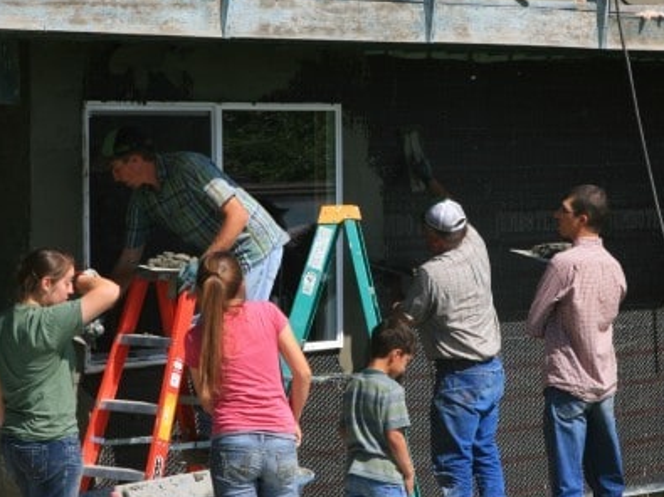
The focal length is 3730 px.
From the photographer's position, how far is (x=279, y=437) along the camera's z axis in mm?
16099

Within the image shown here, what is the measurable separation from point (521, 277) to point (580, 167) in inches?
40.8

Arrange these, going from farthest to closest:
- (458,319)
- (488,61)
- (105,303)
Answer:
(488,61), (458,319), (105,303)

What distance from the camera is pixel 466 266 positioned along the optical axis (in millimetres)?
19732

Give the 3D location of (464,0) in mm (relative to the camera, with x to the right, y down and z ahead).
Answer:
(704, -1314, 19757)

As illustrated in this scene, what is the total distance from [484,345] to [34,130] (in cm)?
275

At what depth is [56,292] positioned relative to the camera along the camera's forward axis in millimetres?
16273

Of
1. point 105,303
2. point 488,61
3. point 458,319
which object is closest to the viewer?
point 105,303

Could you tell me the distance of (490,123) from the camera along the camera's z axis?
23.3 meters

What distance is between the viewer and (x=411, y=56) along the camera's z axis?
22.4 metres

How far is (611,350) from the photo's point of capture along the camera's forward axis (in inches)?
748

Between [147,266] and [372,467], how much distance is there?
2232 mm

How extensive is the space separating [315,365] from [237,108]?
1.76m

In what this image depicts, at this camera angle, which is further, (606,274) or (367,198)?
(367,198)

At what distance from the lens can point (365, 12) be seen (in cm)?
1896

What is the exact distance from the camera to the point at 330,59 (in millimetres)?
21636

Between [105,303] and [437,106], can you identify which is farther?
[437,106]

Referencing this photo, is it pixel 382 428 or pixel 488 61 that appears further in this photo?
pixel 488 61

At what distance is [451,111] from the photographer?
22899 millimetres

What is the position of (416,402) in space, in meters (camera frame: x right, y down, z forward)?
(0.51, 0.93, 22.63)

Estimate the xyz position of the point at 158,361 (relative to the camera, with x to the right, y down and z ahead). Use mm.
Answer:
(-919, 602, 19789)

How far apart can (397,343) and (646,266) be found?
8185mm

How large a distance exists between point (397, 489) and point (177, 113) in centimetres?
376
